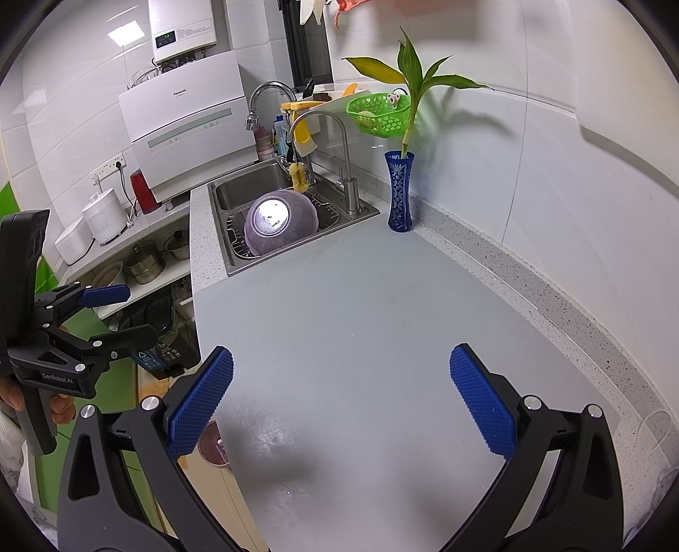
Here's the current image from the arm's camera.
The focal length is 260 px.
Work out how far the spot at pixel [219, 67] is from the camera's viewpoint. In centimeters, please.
75.3cm
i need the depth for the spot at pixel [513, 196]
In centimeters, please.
34.6cm
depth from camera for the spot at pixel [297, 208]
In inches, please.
24.8in
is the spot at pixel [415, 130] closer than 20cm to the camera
Nope
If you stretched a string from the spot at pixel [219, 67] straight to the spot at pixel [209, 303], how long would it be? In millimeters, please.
1005mm
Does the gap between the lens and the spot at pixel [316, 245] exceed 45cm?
Yep
